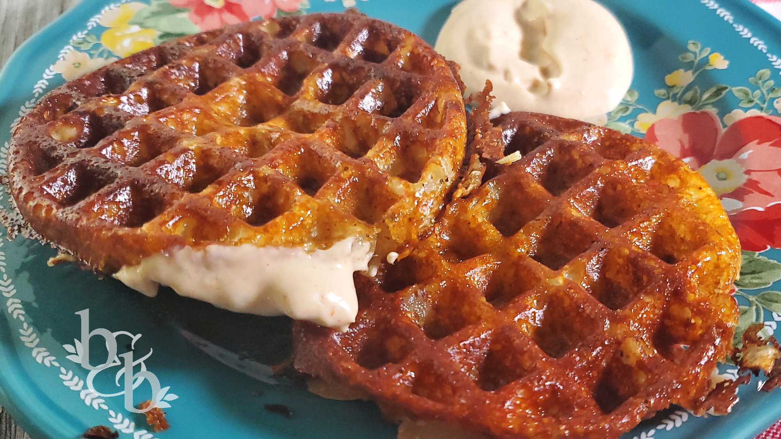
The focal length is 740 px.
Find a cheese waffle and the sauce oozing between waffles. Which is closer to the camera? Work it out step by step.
Cheese waffle: at (246, 142), depth: about 17.5 cm
Sauce oozing between waffles: at (261, 280), depth: about 15.2 cm
Comparison: 15.2 < 17.5
Closer: sauce oozing between waffles
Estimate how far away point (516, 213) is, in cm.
18.1
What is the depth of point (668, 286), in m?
0.16
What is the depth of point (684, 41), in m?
0.25
